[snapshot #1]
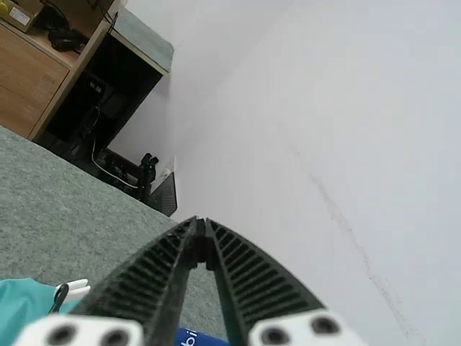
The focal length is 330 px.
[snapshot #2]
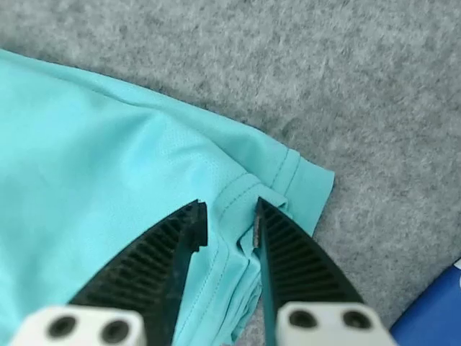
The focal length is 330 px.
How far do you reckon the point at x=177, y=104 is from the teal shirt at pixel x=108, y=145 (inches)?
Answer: 1.5
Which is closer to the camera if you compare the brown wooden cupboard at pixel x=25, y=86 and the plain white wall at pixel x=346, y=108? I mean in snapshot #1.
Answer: plain white wall
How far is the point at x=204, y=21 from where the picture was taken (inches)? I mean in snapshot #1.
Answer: 69.1
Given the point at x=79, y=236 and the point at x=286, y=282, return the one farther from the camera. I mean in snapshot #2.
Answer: point at x=79, y=236
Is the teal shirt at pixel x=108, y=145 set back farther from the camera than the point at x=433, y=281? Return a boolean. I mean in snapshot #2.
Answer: false
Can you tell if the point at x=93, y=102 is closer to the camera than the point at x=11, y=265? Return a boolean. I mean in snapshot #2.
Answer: true
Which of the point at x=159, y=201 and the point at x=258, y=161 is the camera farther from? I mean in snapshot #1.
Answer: point at x=159, y=201
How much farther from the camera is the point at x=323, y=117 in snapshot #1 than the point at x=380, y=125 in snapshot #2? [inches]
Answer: 30.3
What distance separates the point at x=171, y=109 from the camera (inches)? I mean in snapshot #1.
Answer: 73.2
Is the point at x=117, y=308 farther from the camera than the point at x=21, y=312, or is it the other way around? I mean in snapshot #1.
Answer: point at x=21, y=312
